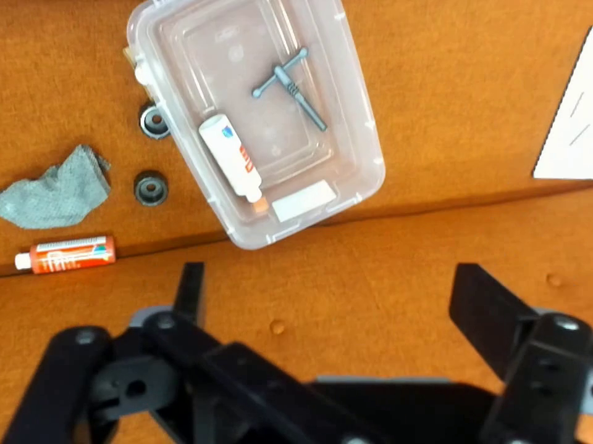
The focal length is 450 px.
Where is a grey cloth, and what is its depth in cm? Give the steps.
Pixel: (52, 195)
Edge pixels: (10, 222), (103, 170)
Size in the image = √((103 − 10)² + (222 − 170)²) = 107 px
True size ≈ 19.3 cm
Depth = focal length × true size ÷ size in the image = 450 × 19.3 ÷ 107 = 81.2 cm
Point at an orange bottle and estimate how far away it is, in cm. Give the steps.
Pixel: (75, 255)
Edge pixels: (14, 262), (114, 249)
Size in the image = √((114 − 14)² + (262 − 249)²) = 101 px
True size ≈ 18.3 cm
Depth = focal length × true size ÷ size in the image = 450 × 18.3 ÷ 101 = 81.5 cm
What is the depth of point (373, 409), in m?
0.088
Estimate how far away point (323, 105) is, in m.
0.750
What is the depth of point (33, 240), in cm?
83.4
